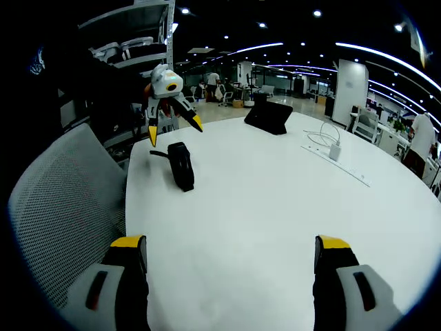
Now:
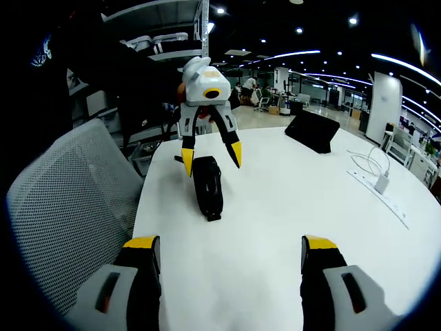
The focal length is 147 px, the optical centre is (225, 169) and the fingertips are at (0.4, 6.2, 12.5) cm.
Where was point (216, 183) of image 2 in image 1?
[186, 160]
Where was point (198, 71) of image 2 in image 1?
[161, 73]
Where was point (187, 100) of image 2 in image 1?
[154, 94]
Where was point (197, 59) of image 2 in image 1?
[161, 65]
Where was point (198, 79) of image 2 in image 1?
[162, 78]
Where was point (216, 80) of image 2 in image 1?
[174, 77]
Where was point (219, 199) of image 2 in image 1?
[191, 174]
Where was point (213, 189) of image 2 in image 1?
[185, 164]
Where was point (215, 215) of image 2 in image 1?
[189, 187]
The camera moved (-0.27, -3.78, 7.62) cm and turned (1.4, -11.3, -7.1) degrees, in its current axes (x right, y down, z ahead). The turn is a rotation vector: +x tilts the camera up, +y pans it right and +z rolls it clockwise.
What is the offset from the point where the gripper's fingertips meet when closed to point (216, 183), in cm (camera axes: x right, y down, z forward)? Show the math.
Match in image 1: (186, 160)
Lens distortion: small
Corrected for the turn = (186, 160) rotated by (-1.4, 11.3, 7.1) degrees = (217, 161)
Parallax in y = 161 - 183 = -22 px
Pixels from centre = 161 - 169 = -8 px
Depth = (focal length × move down - pixels from centre × move ahead) / parallax = (147 × (-3.78) - (-8) × 7.62) / (-22) = (-555.66 - (-60.96)) / (-22) = -494.7 / (-22) = 22.5 cm
Right of the camera = (x - centre x) × depth / focal length = (216 - 225) × 22.5 / 147 = -1.4 cm
Down from the camera = (y - centre y) × depth / focal length = (183 - 169) × 22.5 / 147 = 2.1 cm
From the fingertips = (right, down, depth) - fingertips = (-1.4, 2.1, 22.5) - (0.4, 6.2, 12.5) = (-1.8, -4.1, 10.0) cm
Between the fingers? no
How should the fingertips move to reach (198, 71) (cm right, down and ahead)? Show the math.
Match in image 1: (161, 73)
Lens distortion: too large to triangulate
Estimated depth ≈ 18.9 cm
Right of the camera ≈ -4.3 cm
Down from the camera ≈ -15.3 cm
From the fingertips = (right, down, depth) - fingertips = (-4.3, -15.3, 18.9) - (0.4, 6.2, 12.5) = (-4.7, -21.5, 6.4) cm
Between the fingers? no
